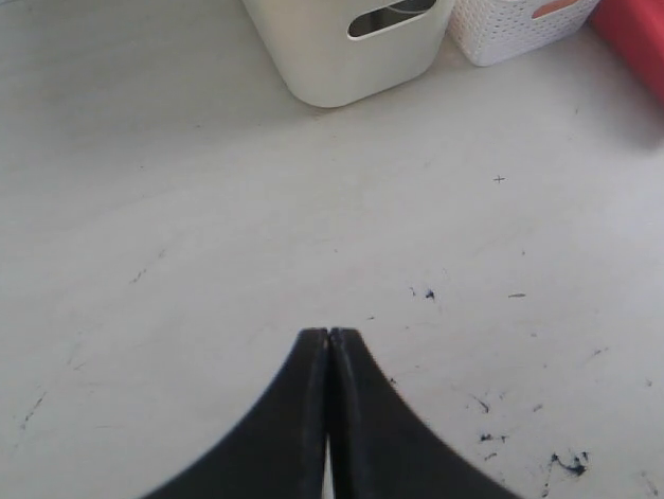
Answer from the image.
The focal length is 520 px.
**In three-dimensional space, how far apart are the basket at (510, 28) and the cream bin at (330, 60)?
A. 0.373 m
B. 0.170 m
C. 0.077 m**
B

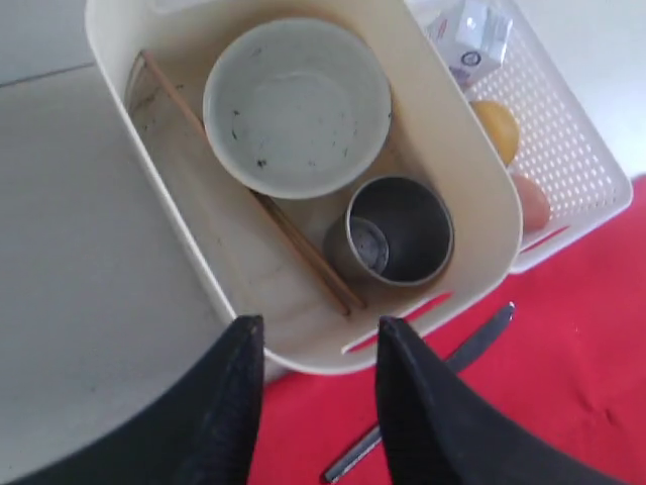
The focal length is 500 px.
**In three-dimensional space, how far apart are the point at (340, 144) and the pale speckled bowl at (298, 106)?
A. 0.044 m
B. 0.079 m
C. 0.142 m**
A

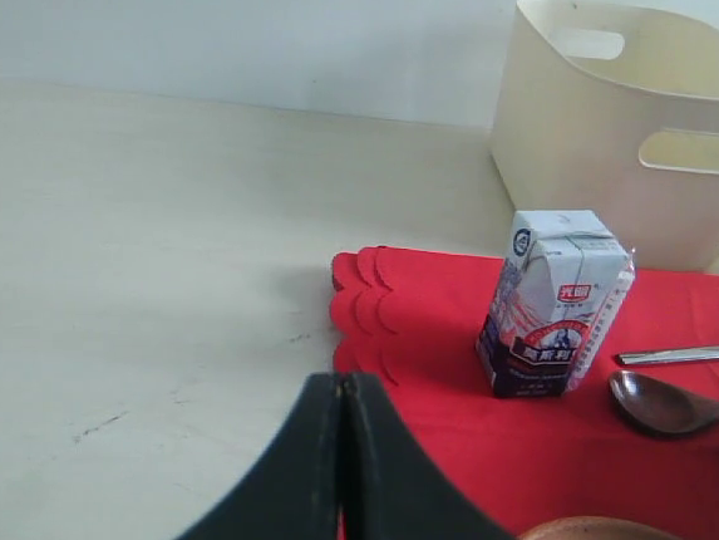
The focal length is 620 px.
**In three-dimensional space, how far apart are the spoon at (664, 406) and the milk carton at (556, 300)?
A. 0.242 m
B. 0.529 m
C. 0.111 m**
C

